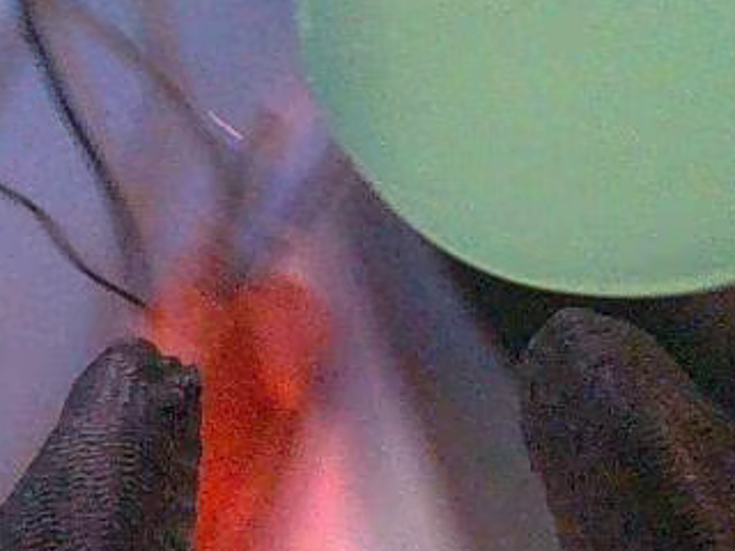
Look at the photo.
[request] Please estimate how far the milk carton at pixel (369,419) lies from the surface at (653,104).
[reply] I don't see any milk carton in this image.
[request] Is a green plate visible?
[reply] Yes.
